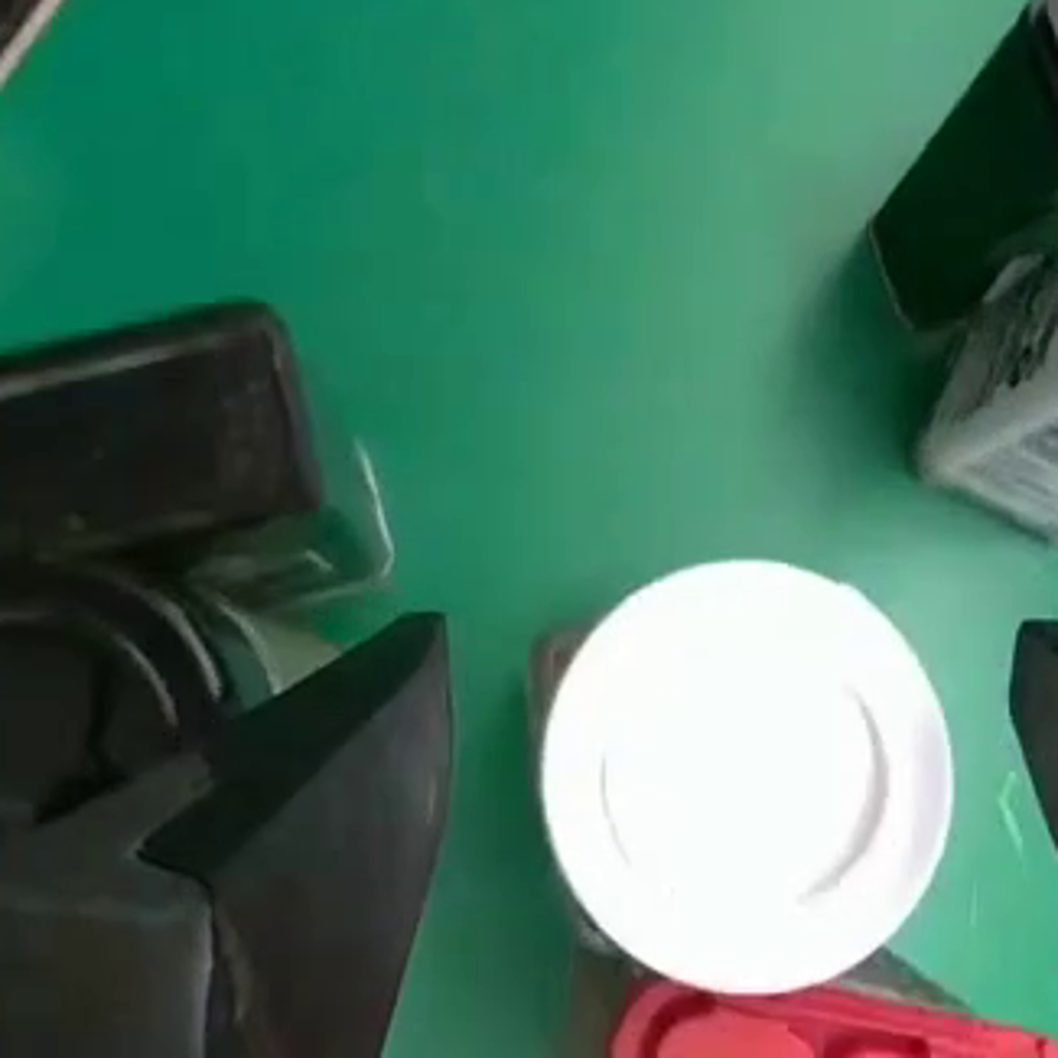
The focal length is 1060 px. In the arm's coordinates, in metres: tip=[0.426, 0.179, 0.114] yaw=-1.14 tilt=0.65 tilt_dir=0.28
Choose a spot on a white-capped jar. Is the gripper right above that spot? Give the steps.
White-capped jar: at (750, 766)
Where the gripper would land: (742, 662)
Gap right in the image ≈ 0.002 m
Gap up in the image ≈ -0.011 m
Image right, in the arm's axes = (cos(yaw), sin(yaw)) = (cos(-1.14), sin(-1.14)) = (0.418, -0.909)
Image up, in the arm's axes = (-sin(yaw), cos(yaw)) = (0.909, 0.418)
Move = gap right * image right + gap up * image up = 0.002 * (0.418, -0.909) + (-0.011) * (0.909, 0.418) = (-0.009, -0.006) m
New position = tip + move = (0.426, 0.179) + (-0.009, -0.006) = (0.417, 0.173) m
Length of the move = sqrt((-0.009)^2 + (-0.006)^2) = 0.011 m
Lined up (within 0.02 m)? 0.011 < 0.02, so yes
